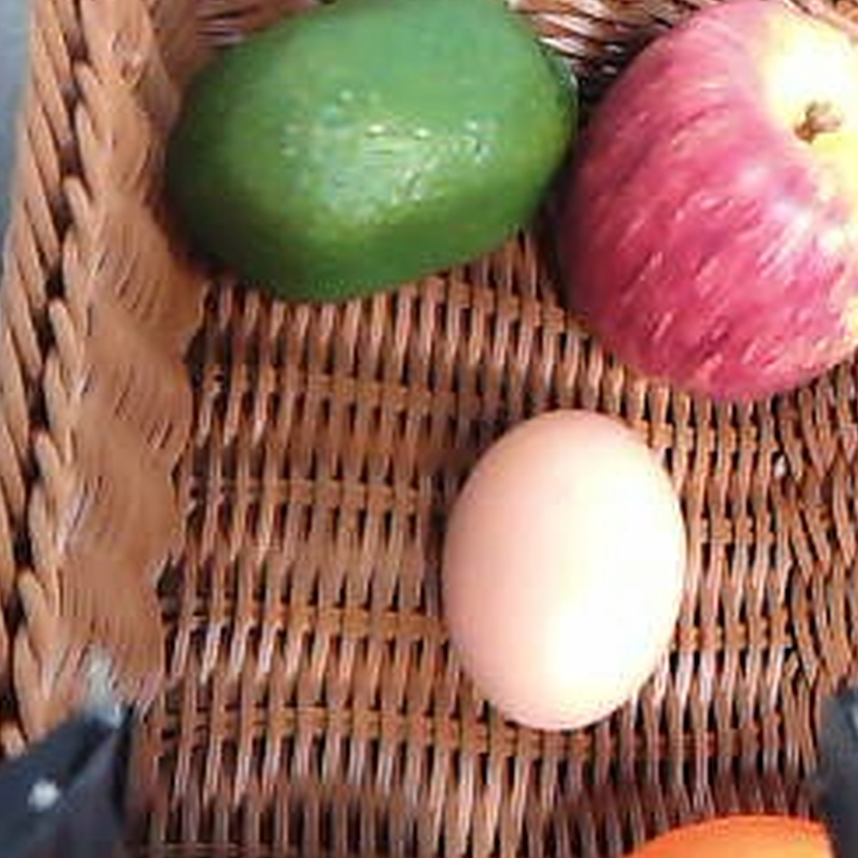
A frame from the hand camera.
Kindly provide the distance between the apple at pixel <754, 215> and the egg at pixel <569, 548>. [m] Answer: The straight-line distance between the apple at pixel <754, 215> and the egg at pixel <569, 548> is 0.067 m.
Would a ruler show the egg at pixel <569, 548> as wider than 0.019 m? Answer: Yes.
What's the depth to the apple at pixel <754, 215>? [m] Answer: From the lens, the apple at pixel <754, 215> is about 0.280 m away.
